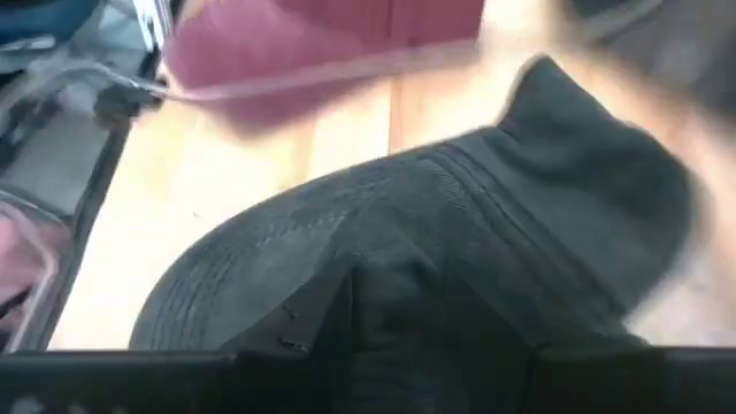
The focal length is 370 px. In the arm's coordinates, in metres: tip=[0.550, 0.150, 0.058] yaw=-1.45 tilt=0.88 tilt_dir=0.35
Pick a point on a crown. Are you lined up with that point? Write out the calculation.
Crown: pixel (391, 246)
Going straight down, the gripper lands at: (426, 318)
Offset right in the picture ≈ -0.011 m
Offset up in the picture ≈ 0.027 m
Picture right, in the arm's axes = (cos(yaw), sin(yaw)) = (cos(-1.45), sin(-1.45)) = (0.121, -0.993)
Picture up, in the arm's axes = (-sin(yaw), cos(yaw)) = (0.993, 0.121)
Move = offset right * picture right + offset up * picture up = -0.011 * (0.121, -0.993) + 0.027 * (0.993, 0.121) = (0.025, 0.014) m
Target = tip + move = (0.550, 0.150) + (0.025, 0.014) = (0.575, 0.164) m
Distance to move = sqrt(0.025^2 + 0.014^2) = 0.029 m
Lined up (within 0.02 m)? 0.029 >= 0.02, so no
